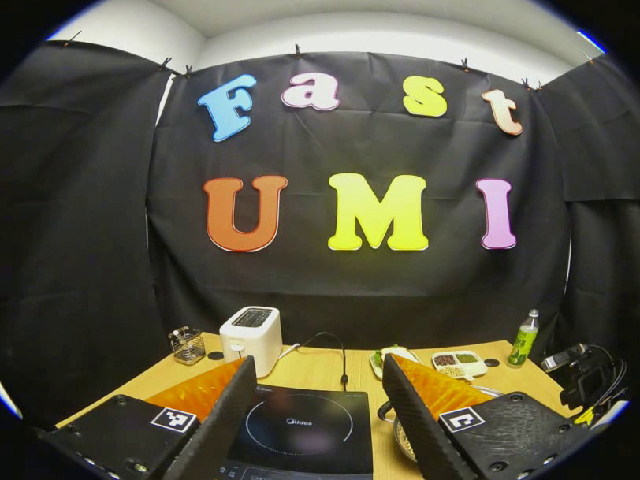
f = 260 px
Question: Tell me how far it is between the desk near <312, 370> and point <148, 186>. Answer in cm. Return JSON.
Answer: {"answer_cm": 93.9}

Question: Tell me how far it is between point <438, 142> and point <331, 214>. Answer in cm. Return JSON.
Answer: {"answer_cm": 51.8}

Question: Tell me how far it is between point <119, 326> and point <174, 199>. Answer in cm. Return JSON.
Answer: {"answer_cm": 56.7}

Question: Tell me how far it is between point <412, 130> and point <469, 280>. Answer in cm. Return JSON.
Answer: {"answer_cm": 65.4}

